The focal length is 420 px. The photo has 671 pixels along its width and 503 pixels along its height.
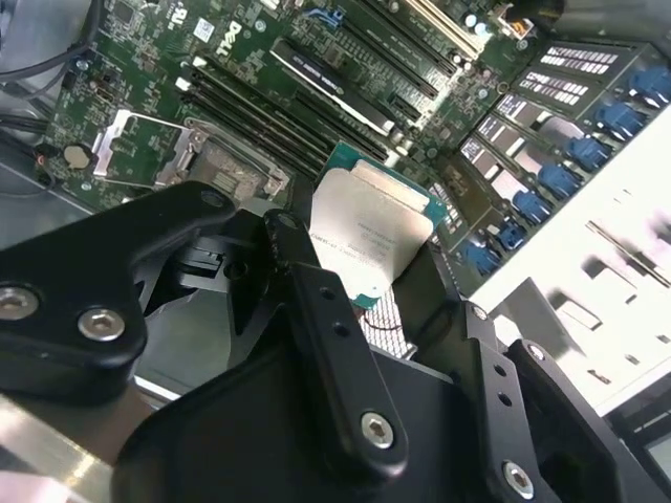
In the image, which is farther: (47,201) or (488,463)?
(47,201)

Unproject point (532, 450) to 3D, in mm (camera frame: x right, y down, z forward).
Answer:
(36, 37, 75)

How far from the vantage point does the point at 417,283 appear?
142 mm

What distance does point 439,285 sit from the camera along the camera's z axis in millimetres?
130

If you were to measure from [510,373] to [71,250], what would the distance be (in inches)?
3.65

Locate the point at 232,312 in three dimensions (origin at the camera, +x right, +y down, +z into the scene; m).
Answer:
(-0.026, 0.016, 0.107)

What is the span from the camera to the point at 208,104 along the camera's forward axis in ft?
1.073

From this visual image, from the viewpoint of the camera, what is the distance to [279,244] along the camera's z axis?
0.100 meters

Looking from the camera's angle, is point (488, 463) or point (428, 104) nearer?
point (488, 463)

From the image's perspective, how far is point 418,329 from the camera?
131mm

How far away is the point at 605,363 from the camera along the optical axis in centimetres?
47.9

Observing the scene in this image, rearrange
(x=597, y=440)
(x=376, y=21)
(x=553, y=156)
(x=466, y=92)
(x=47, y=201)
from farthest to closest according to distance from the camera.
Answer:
(x=47, y=201)
(x=466, y=92)
(x=376, y=21)
(x=553, y=156)
(x=597, y=440)

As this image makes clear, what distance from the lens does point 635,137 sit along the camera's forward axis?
190 mm

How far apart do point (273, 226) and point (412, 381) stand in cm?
5.1

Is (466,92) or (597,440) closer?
(597,440)

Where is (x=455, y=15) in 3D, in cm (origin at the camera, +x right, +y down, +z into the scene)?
(8.7, -16.8, 29.4)

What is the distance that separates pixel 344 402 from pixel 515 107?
29.5cm

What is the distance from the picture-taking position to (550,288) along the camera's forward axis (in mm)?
424

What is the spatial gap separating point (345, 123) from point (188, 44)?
0.132 m

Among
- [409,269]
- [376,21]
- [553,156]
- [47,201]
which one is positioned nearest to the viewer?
[409,269]

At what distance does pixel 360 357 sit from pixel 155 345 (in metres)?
0.279

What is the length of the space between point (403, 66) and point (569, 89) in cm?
11.9

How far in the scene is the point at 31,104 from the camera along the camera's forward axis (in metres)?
0.346
